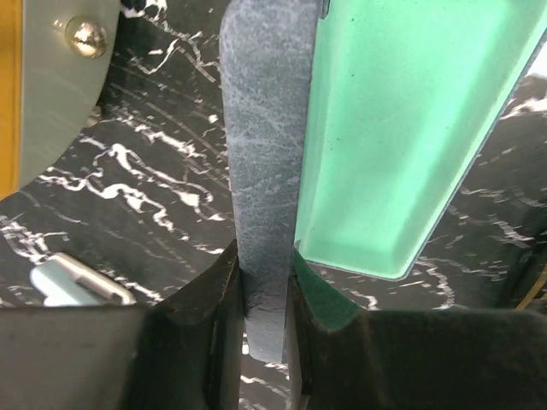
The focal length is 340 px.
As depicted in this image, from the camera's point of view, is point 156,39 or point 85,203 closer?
point 156,39

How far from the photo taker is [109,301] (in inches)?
15.18

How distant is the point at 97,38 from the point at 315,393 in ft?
0.725

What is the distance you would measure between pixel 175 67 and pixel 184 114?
35 mm

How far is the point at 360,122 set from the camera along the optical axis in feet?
0.466

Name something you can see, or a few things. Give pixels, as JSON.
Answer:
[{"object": "grey wall", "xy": [265, 171]}]

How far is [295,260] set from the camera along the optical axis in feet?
0.380

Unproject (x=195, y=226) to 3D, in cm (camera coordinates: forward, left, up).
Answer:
(32.1, 6.9, -1.9)

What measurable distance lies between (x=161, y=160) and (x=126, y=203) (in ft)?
0.228

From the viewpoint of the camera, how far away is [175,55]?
0.823 feet

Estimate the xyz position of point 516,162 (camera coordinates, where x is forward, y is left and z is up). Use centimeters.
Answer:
(22.4, -16.8, 3.0)

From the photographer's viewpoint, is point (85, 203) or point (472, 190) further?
point (85, 203)

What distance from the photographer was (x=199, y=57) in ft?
0.810

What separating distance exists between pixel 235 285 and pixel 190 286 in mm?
19

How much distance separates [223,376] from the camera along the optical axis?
9.2 cm

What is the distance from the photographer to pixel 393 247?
150 millimetres

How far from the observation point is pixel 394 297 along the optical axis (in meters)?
0.299

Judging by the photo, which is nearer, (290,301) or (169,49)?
(290,301)
